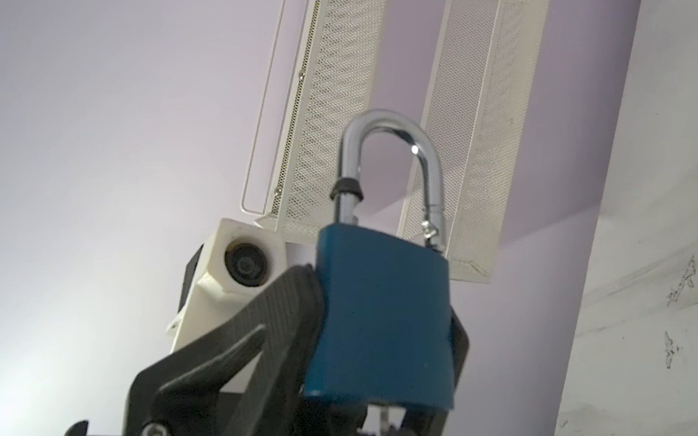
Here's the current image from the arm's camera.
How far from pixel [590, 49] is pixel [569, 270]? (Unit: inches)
About 10.7 in.

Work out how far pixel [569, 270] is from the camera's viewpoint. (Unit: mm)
About 600 mm.

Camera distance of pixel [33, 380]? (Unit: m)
About 0.653 m.

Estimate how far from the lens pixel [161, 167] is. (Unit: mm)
About 621 mm.

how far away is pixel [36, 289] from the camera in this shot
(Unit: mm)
About 644 mm.

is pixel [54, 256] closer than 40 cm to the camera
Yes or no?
No.

